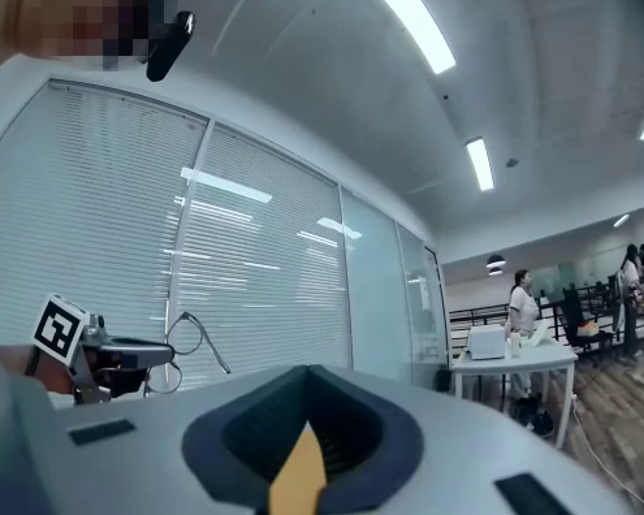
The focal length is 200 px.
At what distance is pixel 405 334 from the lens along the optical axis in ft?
6.430

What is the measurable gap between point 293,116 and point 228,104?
0.649m

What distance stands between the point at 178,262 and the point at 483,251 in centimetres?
468.9

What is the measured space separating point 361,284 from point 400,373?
3.516 ft

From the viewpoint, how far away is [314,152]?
5.267 feet

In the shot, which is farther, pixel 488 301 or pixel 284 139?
pixel 488 301

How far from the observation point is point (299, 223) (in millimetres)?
1247

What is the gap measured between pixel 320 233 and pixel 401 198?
7.106 ft

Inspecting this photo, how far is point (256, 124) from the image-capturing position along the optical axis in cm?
121.9

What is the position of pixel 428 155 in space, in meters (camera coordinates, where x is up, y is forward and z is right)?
(1.663, 2.822, 1.740)

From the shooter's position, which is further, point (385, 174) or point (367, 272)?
point (385, 174)

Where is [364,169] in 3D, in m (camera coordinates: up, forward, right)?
(1.054, 2.246, 0.521)

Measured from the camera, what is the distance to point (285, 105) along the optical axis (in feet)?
5.011

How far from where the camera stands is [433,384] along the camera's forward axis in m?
2.442

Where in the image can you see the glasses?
[193,336]

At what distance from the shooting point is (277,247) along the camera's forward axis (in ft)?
3.534

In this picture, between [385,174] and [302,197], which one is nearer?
[302,197]

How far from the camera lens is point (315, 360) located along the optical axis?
3.455 ft
